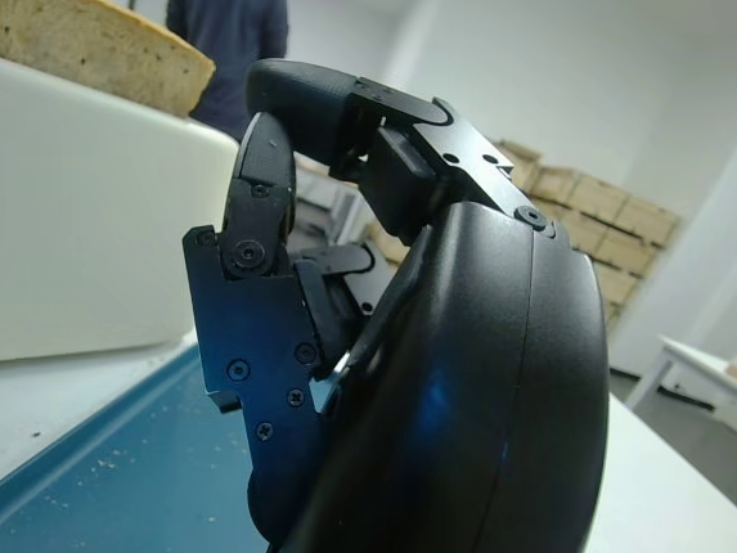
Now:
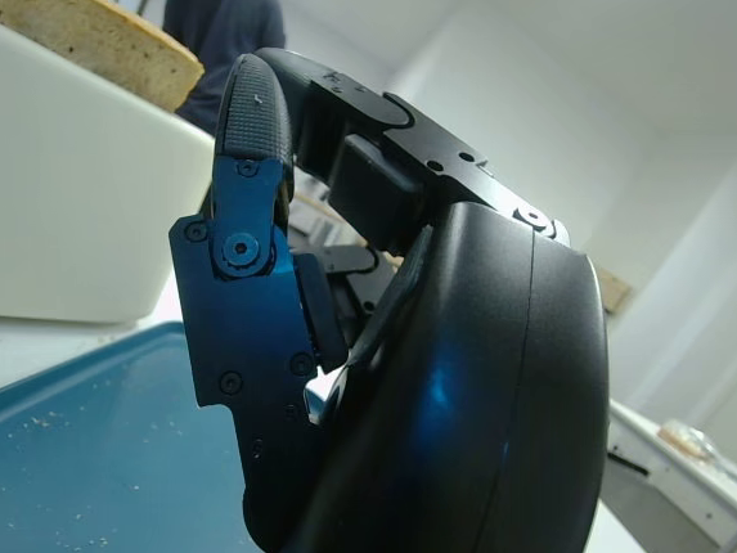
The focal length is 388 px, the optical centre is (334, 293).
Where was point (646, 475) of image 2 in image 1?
[711, 410]
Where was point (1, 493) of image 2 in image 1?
[81, 548]
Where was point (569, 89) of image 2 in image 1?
[591, 10]
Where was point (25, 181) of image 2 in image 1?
[49, 219]
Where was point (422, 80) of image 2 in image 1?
[429, 27]
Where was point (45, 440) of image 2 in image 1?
[115, 482]
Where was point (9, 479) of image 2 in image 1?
[86, 531]
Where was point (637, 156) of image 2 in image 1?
[674, 73]
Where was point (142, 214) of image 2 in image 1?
[170, 230]
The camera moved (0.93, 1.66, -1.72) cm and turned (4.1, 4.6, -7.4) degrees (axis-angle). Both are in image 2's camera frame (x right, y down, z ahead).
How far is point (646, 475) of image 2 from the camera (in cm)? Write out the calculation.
Match in image 1: (711, 410)
Lens distortion: too large to triangulate
Estimated depth ~ 336.9 cm
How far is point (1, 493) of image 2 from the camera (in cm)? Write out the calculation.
Match in image 1: (81, 548)
Lens distortion: small
Corrected for the turn = (81, 548) rotated by (-4.1, -4.6, 7.4) degrees = (-18, 566)
Parallax in y = 566 - 493 = 73 px
Pixels from centre = 566 - 293 = 273 px
Depth = (focal length * move down - pixels from centre * move ahead) / parallax = (388 * 1.66 - 273 * (-1.72)) / 73 = (644.08 - (-469.56)) / 73 = 1113.64 / 73 = 15.3 cm
